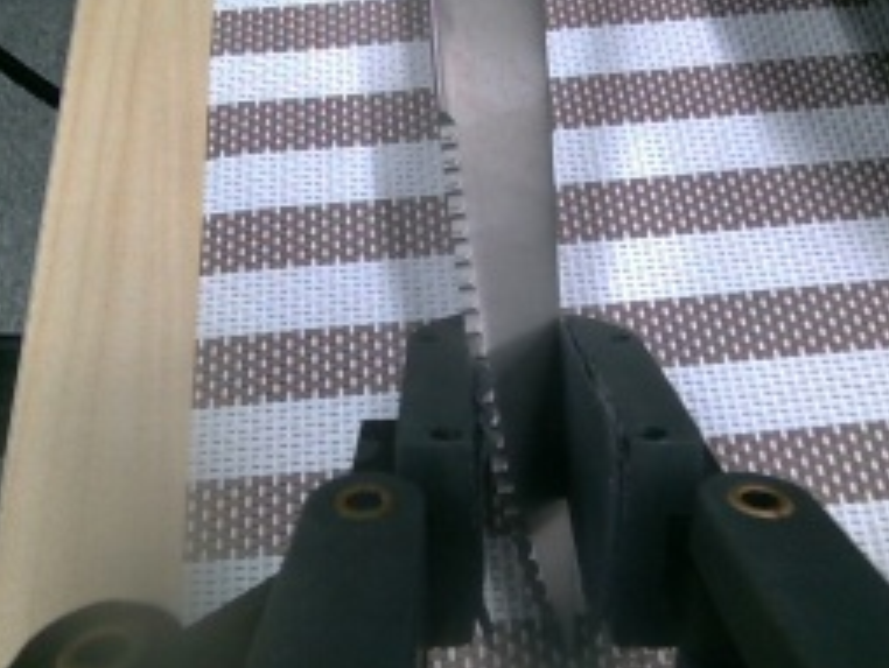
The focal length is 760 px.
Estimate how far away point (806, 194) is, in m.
0.13
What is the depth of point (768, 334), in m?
0.12
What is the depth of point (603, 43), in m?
0.14
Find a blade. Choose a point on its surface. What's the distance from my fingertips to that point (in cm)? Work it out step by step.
Where the fingertips would meet: pixel (513, 378), depth ≈ 11.2 cm
Blade: pixel (488, 19), depth ≈ 9.5 cm
Ahead = object depth - fingertip depth = 9.5 - 11.2 = -1.7 cm
Right of the fingertips ≈ -0.4 cm
Down from the fingertips ≈ -4.6 cm
Total distance = √(ahead² + right² + down²) = √((-1.7)² + (-0.4)² + (-4.6)²) = 4.9 cm
